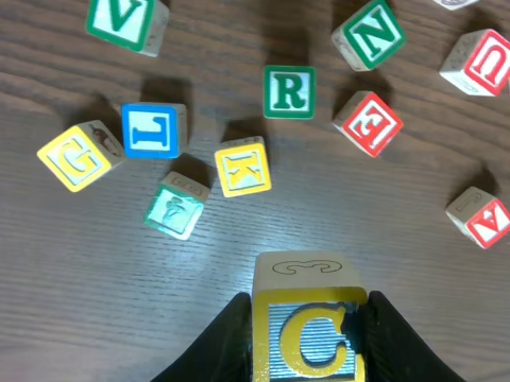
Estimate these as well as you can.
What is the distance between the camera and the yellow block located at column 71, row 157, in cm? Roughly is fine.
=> ~20 centimeters
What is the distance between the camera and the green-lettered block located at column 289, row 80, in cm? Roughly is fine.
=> ~20 centimeters
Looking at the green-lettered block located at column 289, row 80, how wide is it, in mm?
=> ~30 millimeters
